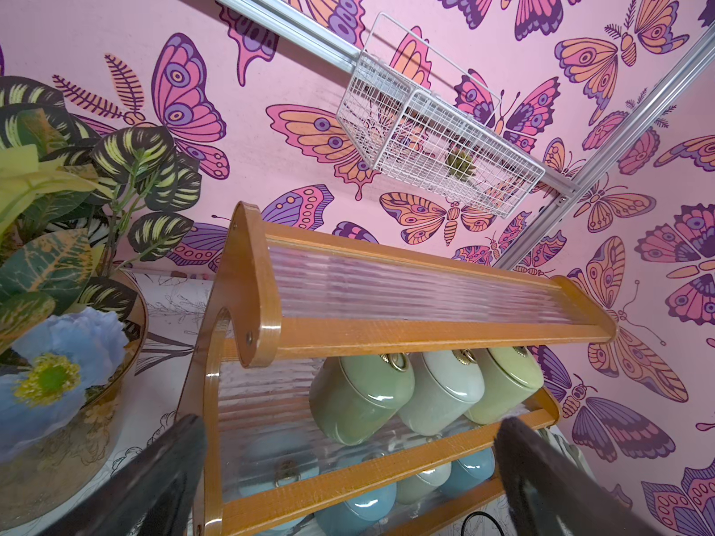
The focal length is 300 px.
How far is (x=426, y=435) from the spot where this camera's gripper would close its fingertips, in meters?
0.26

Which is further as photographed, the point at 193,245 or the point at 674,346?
the point at 674,346

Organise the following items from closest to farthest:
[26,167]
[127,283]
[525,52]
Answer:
[26,167] < [127,283] < [525,52]

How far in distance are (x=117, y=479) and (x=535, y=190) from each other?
2.880 feet

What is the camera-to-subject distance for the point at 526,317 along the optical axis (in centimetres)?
33.0

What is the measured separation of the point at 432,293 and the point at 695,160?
0.73 meters

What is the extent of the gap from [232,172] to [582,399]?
0.90 metres

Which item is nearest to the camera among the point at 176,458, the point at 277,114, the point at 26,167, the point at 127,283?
the point at 176,458

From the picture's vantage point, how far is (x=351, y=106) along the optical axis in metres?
0.46

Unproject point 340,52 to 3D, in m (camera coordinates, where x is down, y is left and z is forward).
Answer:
(-0.262, 0.022, 0.382)

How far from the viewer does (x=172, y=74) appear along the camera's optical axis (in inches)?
14.07

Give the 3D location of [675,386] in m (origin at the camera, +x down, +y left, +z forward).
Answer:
(0.219, -0.629, 0.606)

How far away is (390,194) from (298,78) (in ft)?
0.89

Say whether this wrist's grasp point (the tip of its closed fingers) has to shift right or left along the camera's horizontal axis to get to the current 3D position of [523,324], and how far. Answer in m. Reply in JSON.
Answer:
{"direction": "right", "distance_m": 0.167}

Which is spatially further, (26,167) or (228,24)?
(228,24)

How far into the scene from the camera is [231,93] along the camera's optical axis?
394 mm

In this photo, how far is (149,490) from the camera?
0.218 ft

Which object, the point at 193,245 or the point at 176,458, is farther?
the point at 193,245

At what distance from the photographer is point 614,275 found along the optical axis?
2.295 ft

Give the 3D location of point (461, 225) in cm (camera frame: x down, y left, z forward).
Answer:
(-10.0, -26.1, 75.5)

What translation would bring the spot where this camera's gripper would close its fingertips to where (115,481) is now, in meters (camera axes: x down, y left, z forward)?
(-0.005, 0.051, -0.031)

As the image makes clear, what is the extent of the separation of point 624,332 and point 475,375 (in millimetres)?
608

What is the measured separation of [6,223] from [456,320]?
0.958ft

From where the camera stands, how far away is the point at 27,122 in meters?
0.22

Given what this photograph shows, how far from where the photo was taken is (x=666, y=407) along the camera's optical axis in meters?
0.61

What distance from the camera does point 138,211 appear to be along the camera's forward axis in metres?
0.29

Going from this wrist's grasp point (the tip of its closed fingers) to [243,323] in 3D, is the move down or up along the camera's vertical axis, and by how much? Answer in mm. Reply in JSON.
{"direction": "up", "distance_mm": 22}
